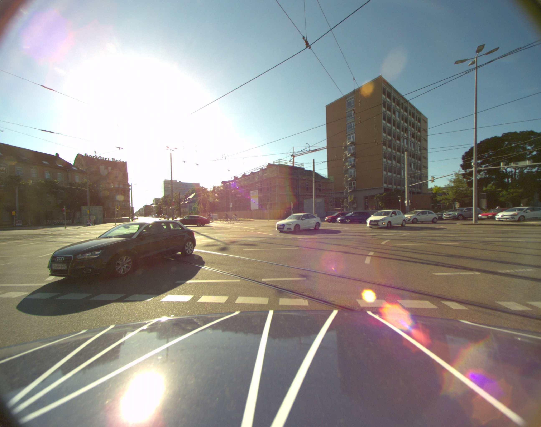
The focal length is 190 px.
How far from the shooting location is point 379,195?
5090 cm

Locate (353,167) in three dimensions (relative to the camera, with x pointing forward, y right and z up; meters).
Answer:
(58.84, 25.51, 14.95)

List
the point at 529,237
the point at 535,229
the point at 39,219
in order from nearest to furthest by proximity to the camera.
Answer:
1. the point at 529,237
2. the point at 535,229
3. the point at 39,219

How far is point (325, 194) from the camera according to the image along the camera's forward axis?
5636cm

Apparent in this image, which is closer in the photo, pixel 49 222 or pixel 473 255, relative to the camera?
pixel 473 255

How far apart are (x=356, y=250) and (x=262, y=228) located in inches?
471

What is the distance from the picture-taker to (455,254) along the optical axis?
6.84 meters

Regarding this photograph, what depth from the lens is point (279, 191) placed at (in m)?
45.7

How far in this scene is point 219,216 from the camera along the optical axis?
6051 centimetres

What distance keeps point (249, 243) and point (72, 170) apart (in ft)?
243

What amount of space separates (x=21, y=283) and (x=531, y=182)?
7722 cm

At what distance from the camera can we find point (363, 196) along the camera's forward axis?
57192mm

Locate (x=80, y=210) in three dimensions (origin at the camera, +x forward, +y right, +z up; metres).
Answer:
(50.77, -51.19, 1.43)

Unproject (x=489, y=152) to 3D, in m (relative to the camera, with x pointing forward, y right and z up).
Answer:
(51.57, 59.11, 17.26)

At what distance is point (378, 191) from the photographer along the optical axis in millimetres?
53861

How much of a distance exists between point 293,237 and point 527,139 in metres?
70.2

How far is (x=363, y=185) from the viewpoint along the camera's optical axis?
186 feet

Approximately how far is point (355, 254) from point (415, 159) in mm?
82209

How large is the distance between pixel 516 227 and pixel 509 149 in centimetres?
5180

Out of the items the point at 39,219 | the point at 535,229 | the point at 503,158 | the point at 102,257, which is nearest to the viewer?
the point at 102,257

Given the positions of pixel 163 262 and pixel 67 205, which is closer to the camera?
pixel 163 262

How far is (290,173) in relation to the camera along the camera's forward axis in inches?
1896

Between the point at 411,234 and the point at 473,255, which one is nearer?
the point at 473,255
